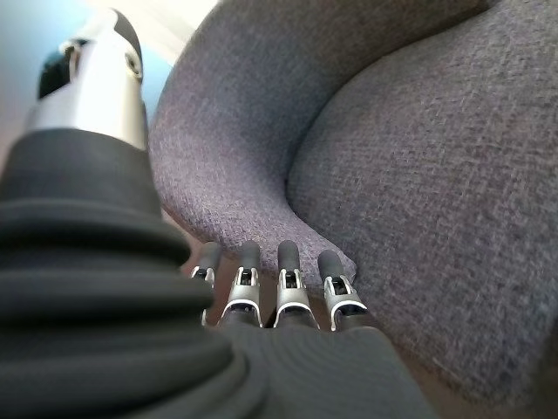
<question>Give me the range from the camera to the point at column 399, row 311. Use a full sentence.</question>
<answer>The camera's distance to the point at column 399, row 311 comes out to 0.357 meters.</answer>
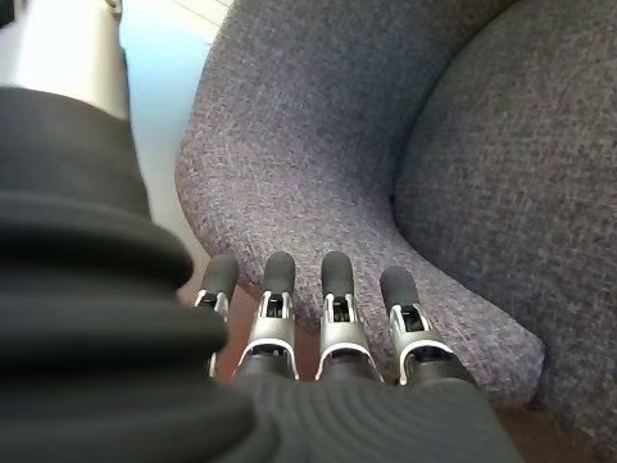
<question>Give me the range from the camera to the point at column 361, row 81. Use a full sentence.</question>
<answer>The camera's distance to the point at column 361, row 81 comes out to 0.700 meters.</answer>
